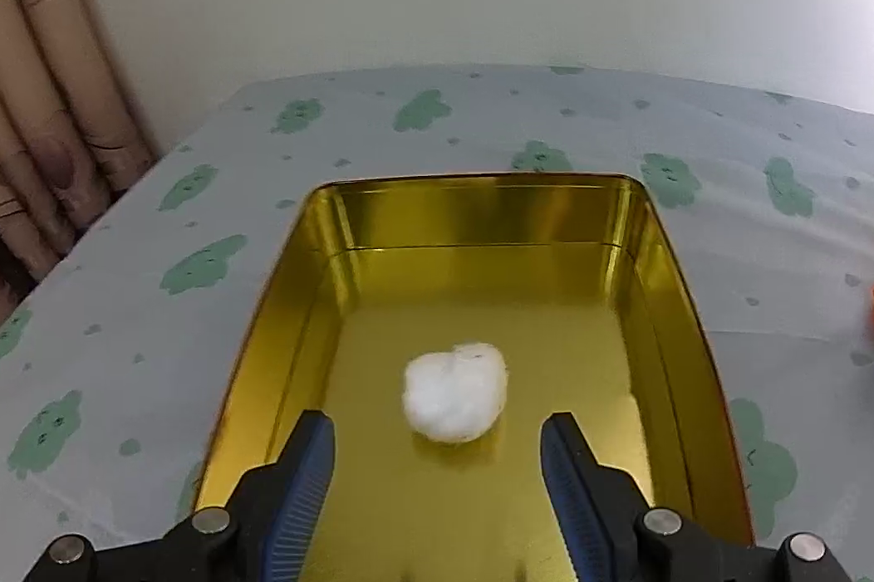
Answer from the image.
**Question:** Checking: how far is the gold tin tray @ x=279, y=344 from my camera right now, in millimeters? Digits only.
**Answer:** 220

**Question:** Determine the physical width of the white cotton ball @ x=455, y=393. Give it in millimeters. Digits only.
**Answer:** 42

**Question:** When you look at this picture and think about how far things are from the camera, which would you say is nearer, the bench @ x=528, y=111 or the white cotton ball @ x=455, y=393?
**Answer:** white cotton ball

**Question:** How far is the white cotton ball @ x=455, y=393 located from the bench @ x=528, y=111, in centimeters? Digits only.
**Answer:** 28.8

